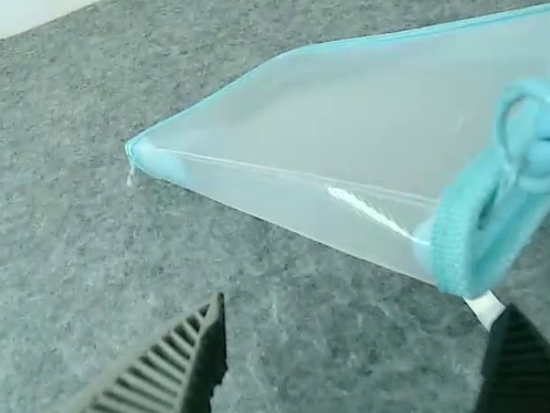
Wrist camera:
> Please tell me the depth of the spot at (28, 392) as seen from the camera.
Approximately 242 millimeters
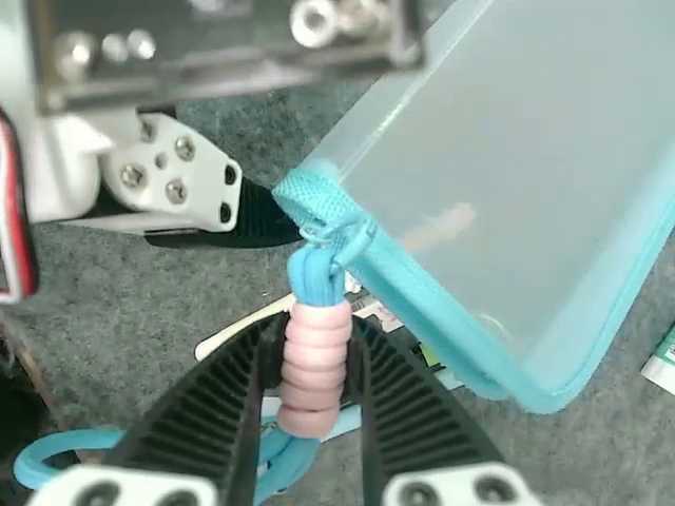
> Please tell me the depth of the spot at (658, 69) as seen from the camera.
Approximately 223 millimeters
